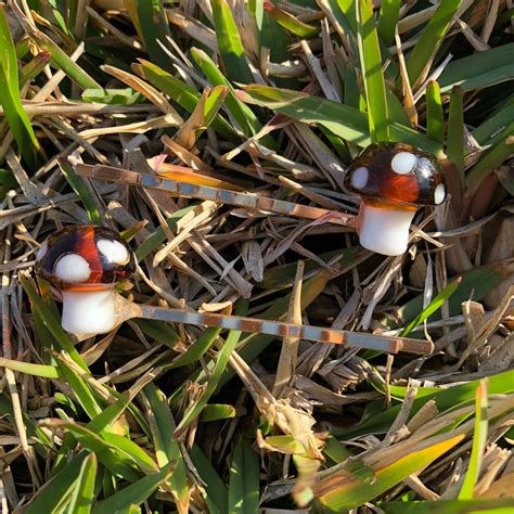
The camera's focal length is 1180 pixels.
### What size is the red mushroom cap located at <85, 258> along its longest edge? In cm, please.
Around 1.5 cm

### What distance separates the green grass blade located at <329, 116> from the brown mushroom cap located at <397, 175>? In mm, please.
Around 21 mm

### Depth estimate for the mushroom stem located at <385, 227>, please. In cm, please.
Around 18.3 cm

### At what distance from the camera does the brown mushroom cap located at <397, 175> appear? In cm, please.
Around 17.8 cm

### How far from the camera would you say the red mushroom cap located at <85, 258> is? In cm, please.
Around 18.0 cm

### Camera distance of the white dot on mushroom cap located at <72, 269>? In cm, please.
Around 17.9 cm

